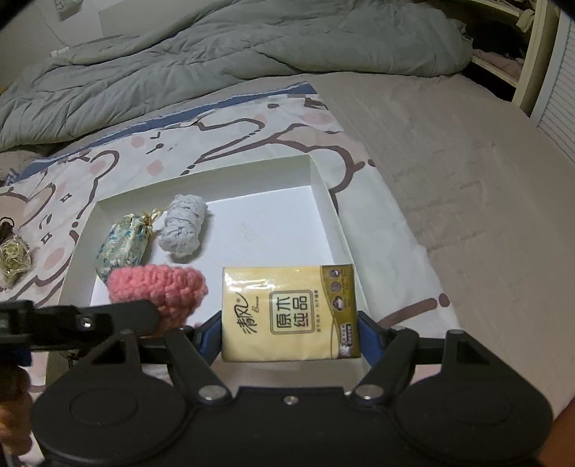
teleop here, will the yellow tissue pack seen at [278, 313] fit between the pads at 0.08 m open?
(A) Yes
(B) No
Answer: A
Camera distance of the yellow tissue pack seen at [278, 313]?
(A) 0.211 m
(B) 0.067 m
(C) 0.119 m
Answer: C
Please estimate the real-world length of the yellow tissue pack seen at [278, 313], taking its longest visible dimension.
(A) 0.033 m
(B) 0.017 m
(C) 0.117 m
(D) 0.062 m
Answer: D
